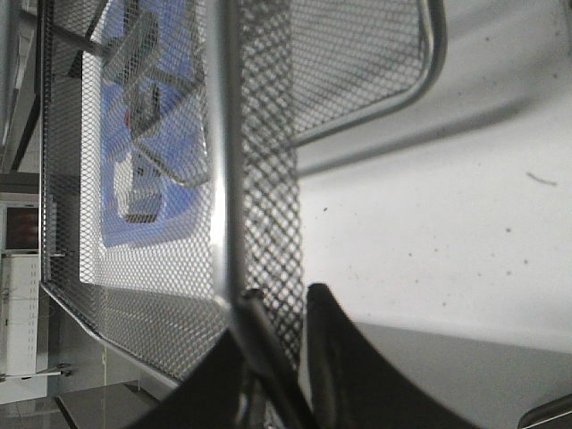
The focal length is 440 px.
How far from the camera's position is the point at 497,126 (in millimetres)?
163

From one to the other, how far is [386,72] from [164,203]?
12.6 centimetres

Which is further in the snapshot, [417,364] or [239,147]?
[417,364]

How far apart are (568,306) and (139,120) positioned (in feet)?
0.709

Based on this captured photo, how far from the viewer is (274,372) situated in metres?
0.074

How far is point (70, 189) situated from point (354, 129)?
190mm

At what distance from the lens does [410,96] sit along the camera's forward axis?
13.9 centimetres

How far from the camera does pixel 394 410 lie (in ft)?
0.203

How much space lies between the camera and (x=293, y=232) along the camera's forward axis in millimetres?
93

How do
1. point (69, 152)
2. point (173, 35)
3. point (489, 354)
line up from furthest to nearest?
point (69, 152) > point (173, 35) > point (489, 354)

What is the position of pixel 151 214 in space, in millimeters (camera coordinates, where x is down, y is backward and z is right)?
(5, -236, -70)

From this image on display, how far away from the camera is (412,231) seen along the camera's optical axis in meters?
0.194

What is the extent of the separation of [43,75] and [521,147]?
27.4 centimetres

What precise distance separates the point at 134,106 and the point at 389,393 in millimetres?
225

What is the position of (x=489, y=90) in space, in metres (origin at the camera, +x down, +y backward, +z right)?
(-0.042, -0.166, 0.077)

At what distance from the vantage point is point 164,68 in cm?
22.5

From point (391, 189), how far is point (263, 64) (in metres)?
0.130

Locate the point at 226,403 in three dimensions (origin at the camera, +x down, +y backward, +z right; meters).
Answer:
(0.030, -0.066, -0.008)

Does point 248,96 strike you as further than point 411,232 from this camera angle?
No

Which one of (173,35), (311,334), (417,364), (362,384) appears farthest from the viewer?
(173,35)

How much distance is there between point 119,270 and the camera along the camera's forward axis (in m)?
0.259

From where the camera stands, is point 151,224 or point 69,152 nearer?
point 151,224

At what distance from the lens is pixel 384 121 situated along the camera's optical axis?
20.7cm
